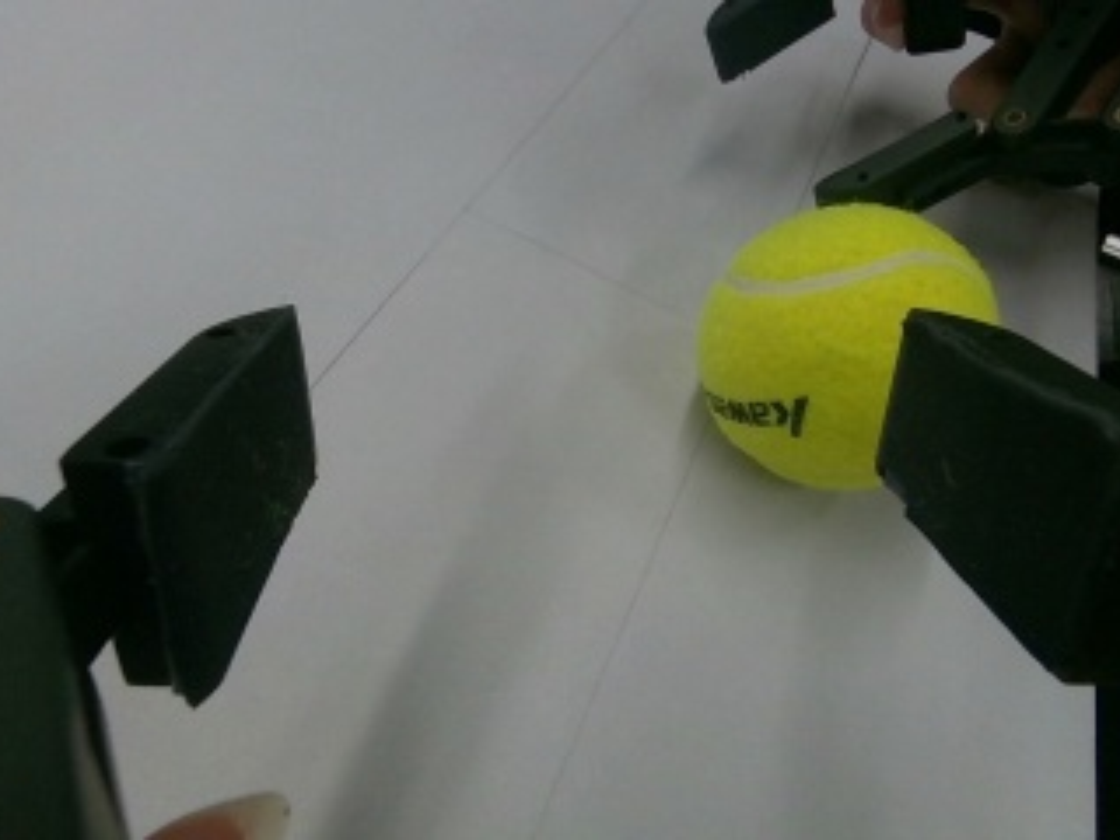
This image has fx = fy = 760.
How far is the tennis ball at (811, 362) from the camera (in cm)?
16.2
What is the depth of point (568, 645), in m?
0.164
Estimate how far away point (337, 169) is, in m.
0.232
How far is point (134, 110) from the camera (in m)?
0.229
